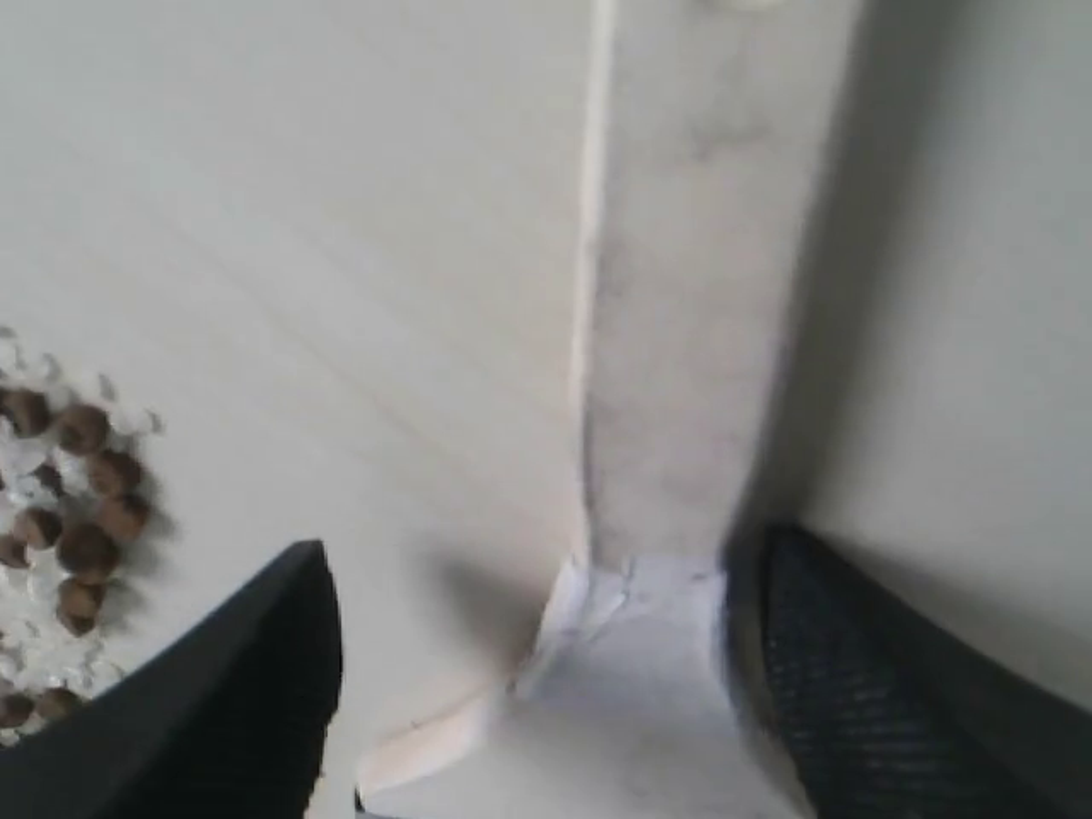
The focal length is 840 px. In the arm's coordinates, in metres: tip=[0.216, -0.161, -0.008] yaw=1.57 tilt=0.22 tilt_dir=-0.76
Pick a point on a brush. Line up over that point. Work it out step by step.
Brush: at (700, 342)
Spot straight below the gripper: (559, 568)
Gap right in the image: about 0.017 m
Gap up in the image: about 0.040 m
Image right, in the arm's axes = (cos(yaw), sin(yaw)) = (cos(1.57), sin(1.57)) = (0.001, 1.000)
Image up, in the arm's axes = (-sin(yaw), cos(yaw)) = (-1.000, 0.001)
Move = gap right * image right + gap up * image up = 0.017 * (0.001, 1.000) + 0.040 * (-1.000, 0.001) = (-0.040, 0.017) m
New position = tip + move = (0.216, -0.161) + (-0.040, 0.017) = (0.176, -0.144) m
Distance to move = sqrt((-0.040)^2 + 0.017^2) = 0.043 m
Lined up before moving (within 0.02 m)? 0.043 >= 0.02, so no
